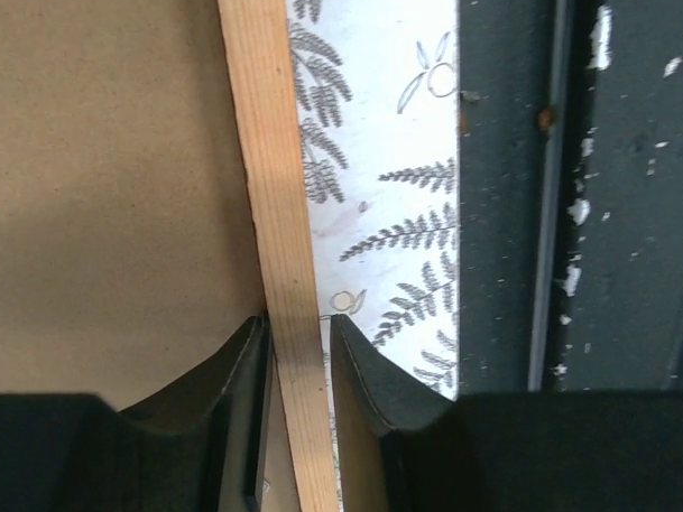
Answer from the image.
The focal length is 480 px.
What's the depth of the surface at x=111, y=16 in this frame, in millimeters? 109
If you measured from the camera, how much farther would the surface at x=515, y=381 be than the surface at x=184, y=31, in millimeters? 75
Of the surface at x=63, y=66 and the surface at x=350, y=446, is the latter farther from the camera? no
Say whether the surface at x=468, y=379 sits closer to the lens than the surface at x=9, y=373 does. no
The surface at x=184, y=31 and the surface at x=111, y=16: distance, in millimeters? 17
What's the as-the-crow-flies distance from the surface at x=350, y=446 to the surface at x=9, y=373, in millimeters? 122
